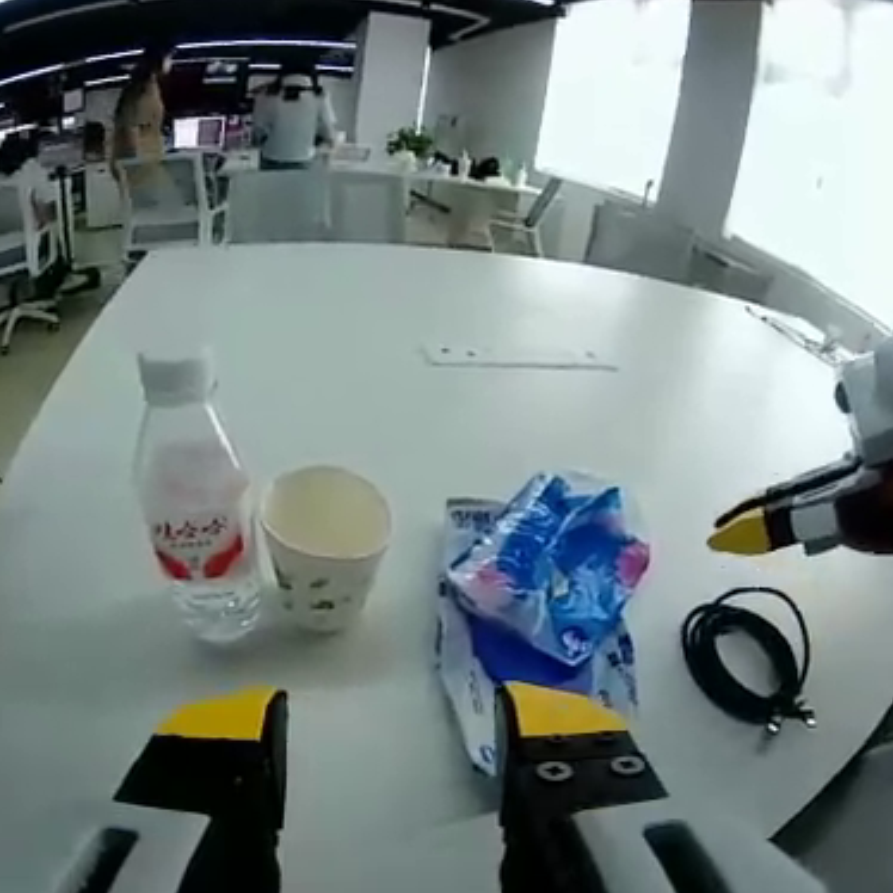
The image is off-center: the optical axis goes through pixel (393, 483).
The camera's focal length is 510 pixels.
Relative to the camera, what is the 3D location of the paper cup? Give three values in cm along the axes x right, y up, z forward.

(-3.8, -2.9, 28.8)

